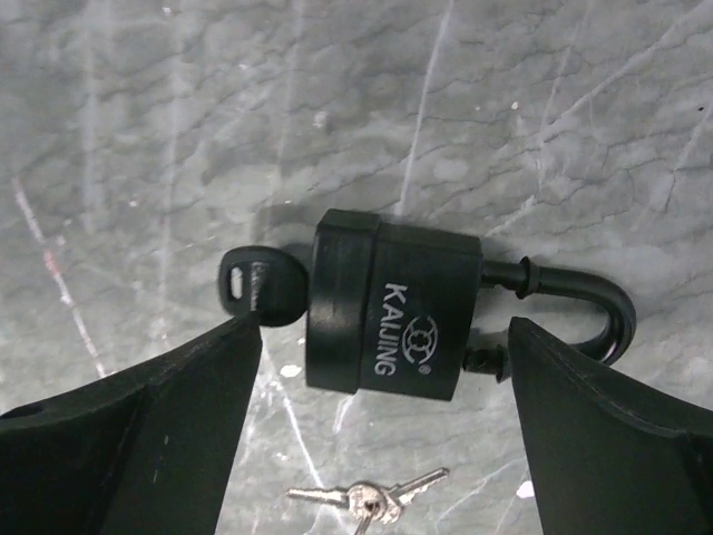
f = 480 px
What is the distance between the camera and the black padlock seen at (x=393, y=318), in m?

About 0.138 m from the camera.

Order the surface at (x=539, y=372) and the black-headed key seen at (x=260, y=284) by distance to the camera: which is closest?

The surface at (x=539, y=372) is closest.

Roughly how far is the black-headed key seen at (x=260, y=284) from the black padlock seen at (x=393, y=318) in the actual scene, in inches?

Estimated: 1.7 in.

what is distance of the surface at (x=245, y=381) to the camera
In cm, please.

It's roughly 13.8 cm from the lens.

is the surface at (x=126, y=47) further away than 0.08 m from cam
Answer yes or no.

yes

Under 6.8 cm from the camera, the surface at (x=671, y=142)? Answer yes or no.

no

